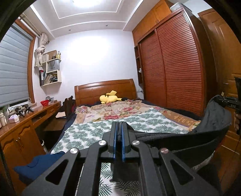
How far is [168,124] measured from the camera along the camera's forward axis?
0.831 meters

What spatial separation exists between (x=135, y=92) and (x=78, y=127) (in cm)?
167.9

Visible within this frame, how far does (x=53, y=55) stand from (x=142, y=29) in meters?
2.180

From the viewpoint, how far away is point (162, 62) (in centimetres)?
125.6

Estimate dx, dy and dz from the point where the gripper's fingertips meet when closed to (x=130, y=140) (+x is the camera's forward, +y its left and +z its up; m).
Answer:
(-0.046, -0.011, -0.004)

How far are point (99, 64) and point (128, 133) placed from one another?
2.241 metres

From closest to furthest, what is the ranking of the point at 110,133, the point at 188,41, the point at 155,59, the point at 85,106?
the point at 110,133 → the point at 188,41 → the point at 155,59 → the point at 85,106

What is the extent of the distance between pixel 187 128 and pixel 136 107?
0.980 metres

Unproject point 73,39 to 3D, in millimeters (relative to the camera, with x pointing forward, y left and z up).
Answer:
(1788, 1185, 1576)

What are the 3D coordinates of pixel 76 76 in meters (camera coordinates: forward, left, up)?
(1.975, 1.021, 0.555)

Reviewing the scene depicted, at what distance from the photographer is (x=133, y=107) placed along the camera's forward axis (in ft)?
5.289

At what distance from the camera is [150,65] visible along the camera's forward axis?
5.349 feet

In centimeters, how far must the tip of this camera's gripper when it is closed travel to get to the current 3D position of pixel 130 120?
100.1

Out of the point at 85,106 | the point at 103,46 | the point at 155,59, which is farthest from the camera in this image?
the point at 103,46

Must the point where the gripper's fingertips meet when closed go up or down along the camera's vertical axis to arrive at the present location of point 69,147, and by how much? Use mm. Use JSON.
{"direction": "down", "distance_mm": 361}

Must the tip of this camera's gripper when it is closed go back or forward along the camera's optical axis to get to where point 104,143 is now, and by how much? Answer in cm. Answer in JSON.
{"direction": "back", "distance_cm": 5.3}

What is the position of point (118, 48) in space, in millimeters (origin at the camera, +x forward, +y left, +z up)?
(2142, 24, 1348)

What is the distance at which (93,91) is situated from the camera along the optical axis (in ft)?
6.694

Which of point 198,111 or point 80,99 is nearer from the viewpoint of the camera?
point 198,111

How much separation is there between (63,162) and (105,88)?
210.5 centimetres

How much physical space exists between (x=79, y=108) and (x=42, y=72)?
1296 millimetres

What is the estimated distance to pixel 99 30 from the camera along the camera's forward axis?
1934mm

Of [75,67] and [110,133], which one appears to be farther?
[75,67]

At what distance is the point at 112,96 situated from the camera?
201.3cm

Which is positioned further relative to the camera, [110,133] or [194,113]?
[194,113]

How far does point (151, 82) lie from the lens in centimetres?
171.0

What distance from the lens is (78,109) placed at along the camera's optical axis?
64.19 inches
